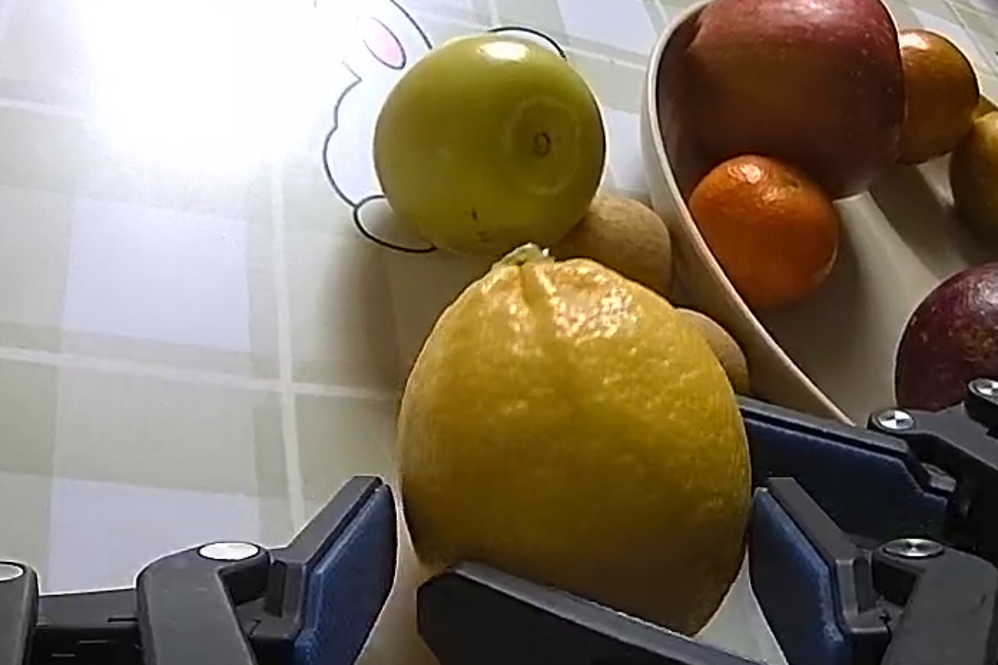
**Question:** Jaw opening for the yellow lemon at pixel (569, 423)?
**Answer:** 49 mm

**Question:** I'm curious how wide the green fruit at pixel (488, 139) is.
**Answer:** 47 mm

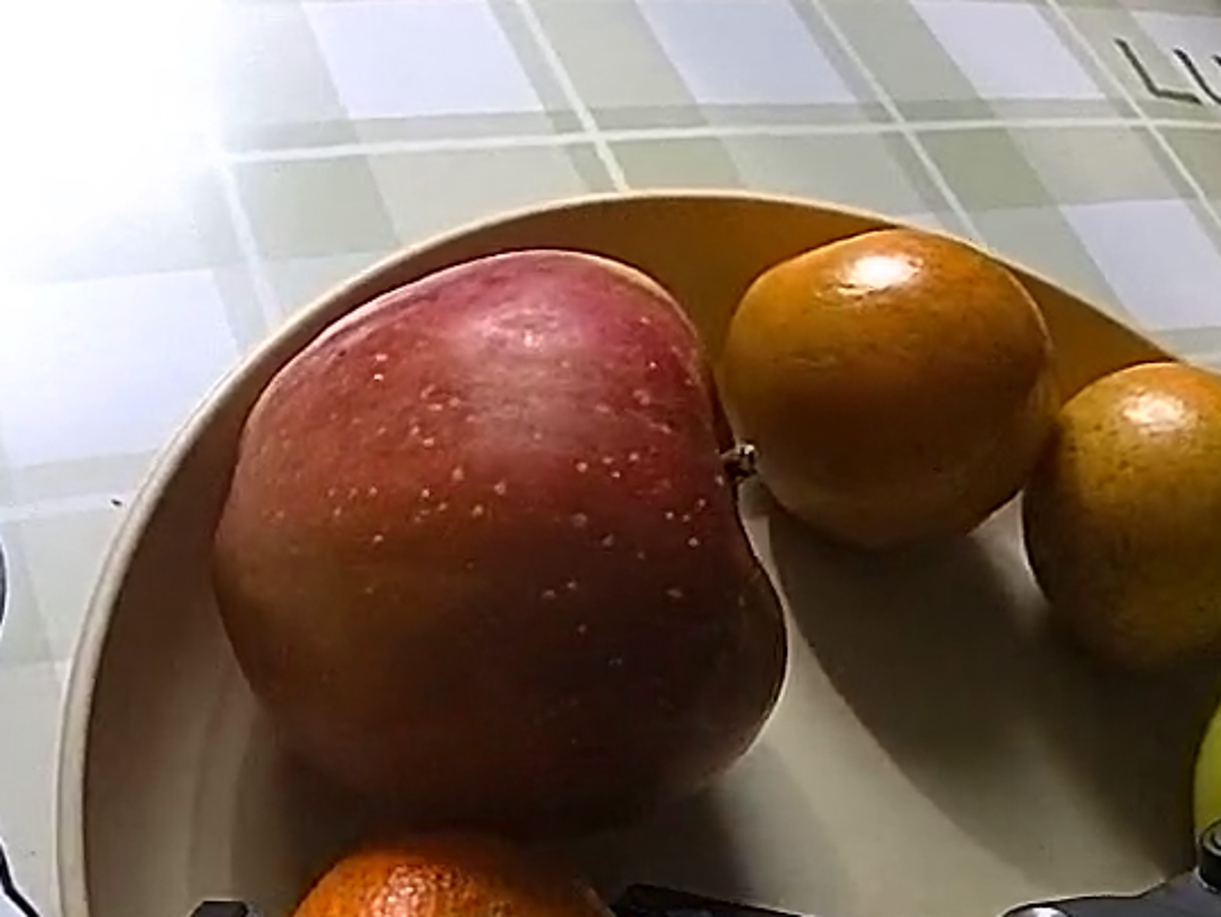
**Question:** Jaw opening for the red apple at pixel (498, 595)?
**Answer:** 53 mm

